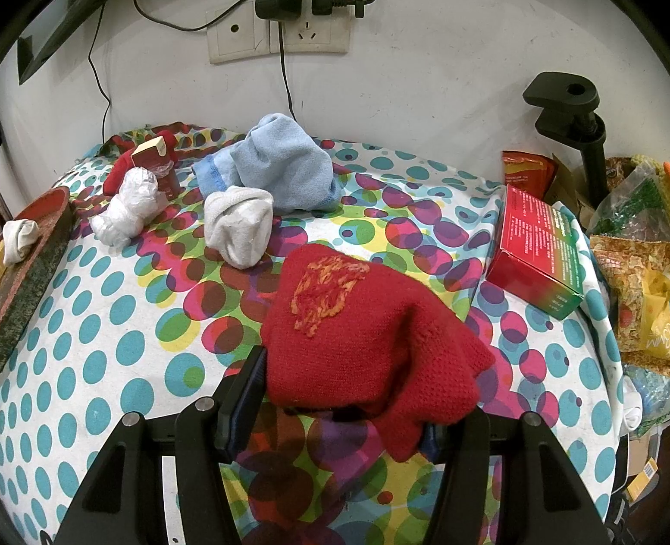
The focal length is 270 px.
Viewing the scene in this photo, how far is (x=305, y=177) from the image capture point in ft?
0.570

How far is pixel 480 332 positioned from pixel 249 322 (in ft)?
0.430

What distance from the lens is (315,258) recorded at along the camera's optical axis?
0.338ft

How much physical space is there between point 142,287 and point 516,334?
248 millimetres

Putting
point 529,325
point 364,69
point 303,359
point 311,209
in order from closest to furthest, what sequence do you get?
point 303,359 → point 529,325 → point 311,209 → point 364,69

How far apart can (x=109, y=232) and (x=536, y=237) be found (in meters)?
0.329

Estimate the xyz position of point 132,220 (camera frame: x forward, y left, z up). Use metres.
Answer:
(0.165, 0.163, 0.044)

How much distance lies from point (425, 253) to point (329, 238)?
67mm

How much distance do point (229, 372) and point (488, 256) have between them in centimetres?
17.2

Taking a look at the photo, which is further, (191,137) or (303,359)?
(191,137)

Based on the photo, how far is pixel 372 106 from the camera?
246mm

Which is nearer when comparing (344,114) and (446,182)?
(446,182)

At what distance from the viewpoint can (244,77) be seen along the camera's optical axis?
24.2cm

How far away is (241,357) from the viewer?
0.123 m

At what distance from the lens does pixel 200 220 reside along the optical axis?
0.643 ft

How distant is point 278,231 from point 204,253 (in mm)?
56

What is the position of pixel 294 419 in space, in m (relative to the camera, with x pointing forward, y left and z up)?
(0.104, 0.018, -0.065)

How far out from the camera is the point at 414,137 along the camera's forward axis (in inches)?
10.24

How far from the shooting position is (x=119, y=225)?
16.0 centimetres

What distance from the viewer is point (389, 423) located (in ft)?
0.264

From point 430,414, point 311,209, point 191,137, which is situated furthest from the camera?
point 191,137

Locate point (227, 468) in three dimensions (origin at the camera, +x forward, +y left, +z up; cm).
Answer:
(8.6, 4.7, -8.5)
